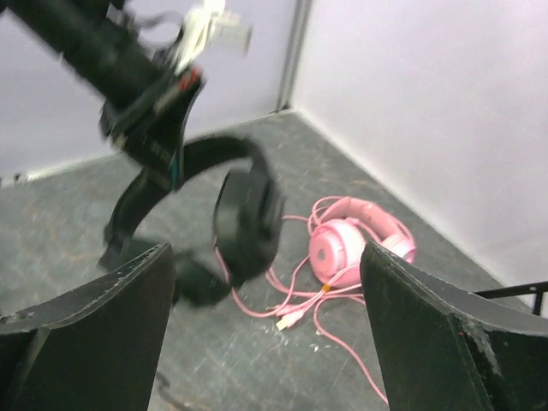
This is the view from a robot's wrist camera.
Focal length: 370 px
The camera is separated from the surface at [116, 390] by 9.1 cm.
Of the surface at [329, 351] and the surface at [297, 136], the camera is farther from the surface at [297, 136].
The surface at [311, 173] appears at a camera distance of 79.6 cm.
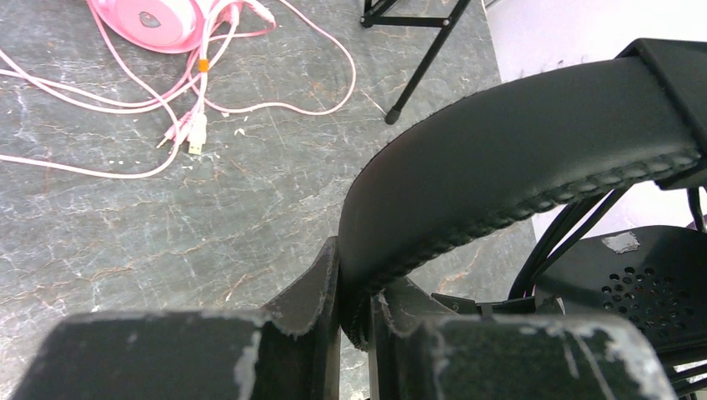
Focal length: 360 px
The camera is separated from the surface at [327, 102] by 49.0 cm.
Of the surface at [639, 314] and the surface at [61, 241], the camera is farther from the surface at [61, 241].
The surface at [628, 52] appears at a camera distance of 7.4 cm.
